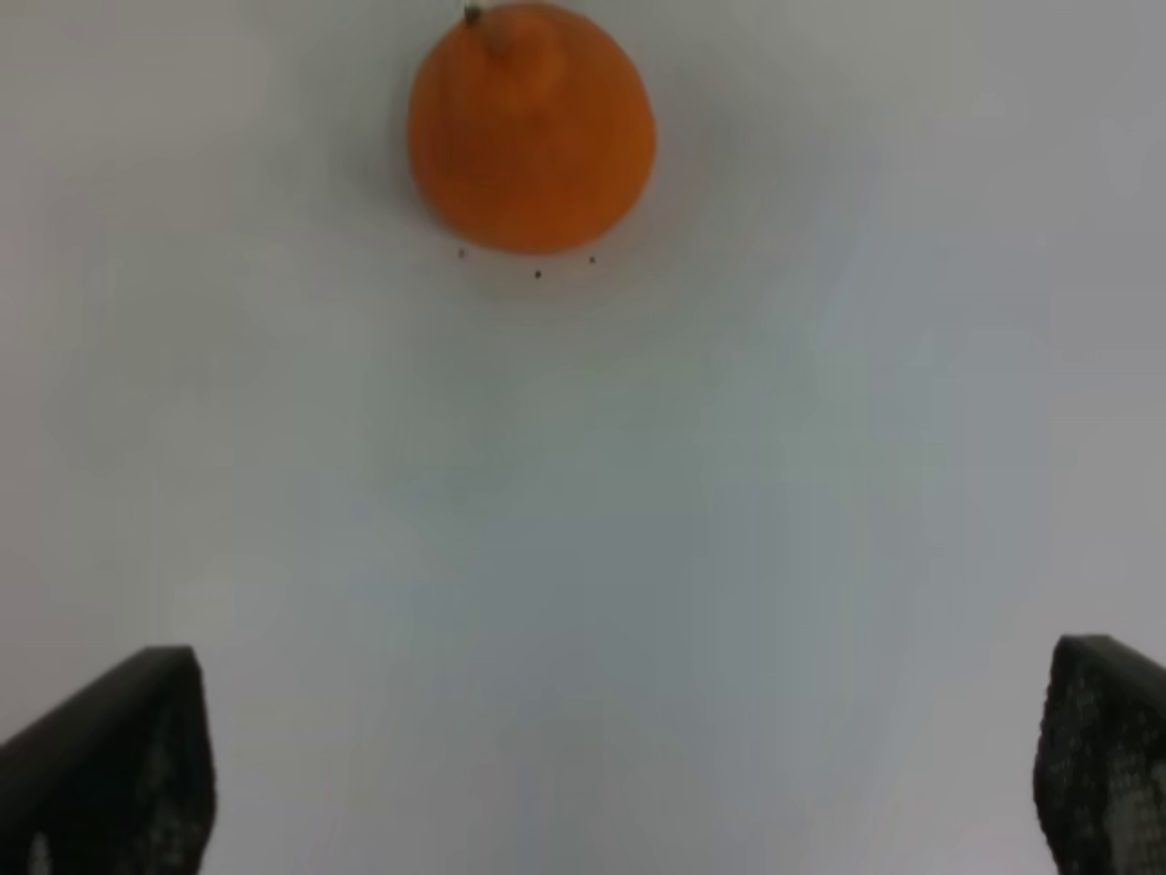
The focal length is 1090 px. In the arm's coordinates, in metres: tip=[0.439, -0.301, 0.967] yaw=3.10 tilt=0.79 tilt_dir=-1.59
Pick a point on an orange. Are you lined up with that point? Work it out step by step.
Orange: pixel (531, 128)
Spot straight below the gripper: (609, 842)
Gap right in the image ~ -0.022 m
Gap up in the image ~ 0.208 m
Image right, in the arm's axes = (cos(yaw), sin(yaw)) = (cos(3.10), sin(3.10)) = (-0.999, 0.042)
Image up, in the arm's axes = (-sin(yaw), cos(yaw)) = (-0.042, -0.999)
Move = gap right * image right + gap up * image up = -0.022 * (-0.999, 0.042) + 0.208 * (-0.042, -0.999) = (0.013, -0.209) m
New position = tip + move = (0.439, -0.301) + (0.013, -0.209) = (0.452, -0.510) m
Length of the move = sqrt(0.013**2 + (-0.209)**2) = 0.209 m
Lined up (within 0.02 m)? 0.209 >= 0.02, so no
